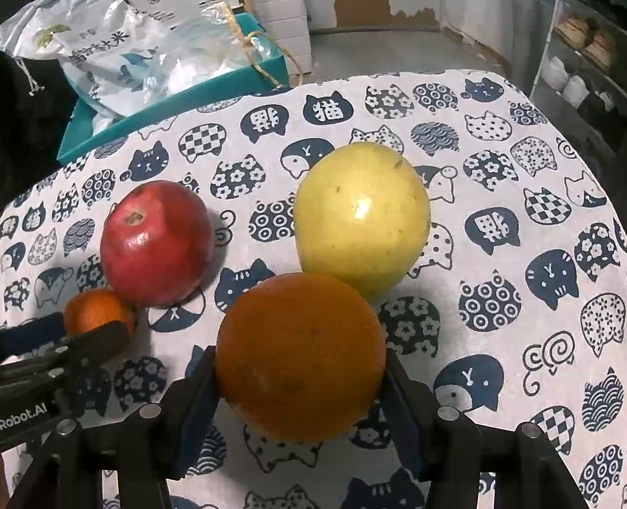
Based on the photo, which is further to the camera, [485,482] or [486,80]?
[486,80]

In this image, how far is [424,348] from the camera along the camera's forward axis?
0.146 metres

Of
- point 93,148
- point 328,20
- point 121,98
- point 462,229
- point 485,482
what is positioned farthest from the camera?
point 328,20

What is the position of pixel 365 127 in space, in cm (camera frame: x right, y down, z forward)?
(4.1, -9.9, 21.9)

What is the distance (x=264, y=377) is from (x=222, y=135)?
20.3 centimetres

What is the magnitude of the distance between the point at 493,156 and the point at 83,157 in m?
0.368

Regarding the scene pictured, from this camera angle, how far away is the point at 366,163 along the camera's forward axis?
131mm

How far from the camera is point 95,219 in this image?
0.211m

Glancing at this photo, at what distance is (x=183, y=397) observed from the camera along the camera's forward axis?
0.249 feet

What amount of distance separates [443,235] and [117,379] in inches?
8.90

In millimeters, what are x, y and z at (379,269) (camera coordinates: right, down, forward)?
(29, 7, 131)

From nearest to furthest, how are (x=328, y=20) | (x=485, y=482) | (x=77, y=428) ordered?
(x=77, y=428), (x=485, y=482), (x=328, y=20)

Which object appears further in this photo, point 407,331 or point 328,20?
point 328,20

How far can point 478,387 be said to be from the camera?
0.424 ft

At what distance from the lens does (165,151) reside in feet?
0.731

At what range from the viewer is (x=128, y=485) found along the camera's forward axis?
0.041 metres

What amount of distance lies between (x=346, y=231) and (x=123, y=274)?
0.374 feet

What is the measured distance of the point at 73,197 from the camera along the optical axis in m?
0.217

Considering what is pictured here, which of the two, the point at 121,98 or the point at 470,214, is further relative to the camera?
the point at 121,98

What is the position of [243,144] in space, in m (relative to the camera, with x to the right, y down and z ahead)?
(-0.053, -0.087, 0.222)

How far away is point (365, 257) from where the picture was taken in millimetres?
128

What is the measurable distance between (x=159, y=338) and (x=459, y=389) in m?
0.174

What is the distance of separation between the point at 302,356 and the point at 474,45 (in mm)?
1694
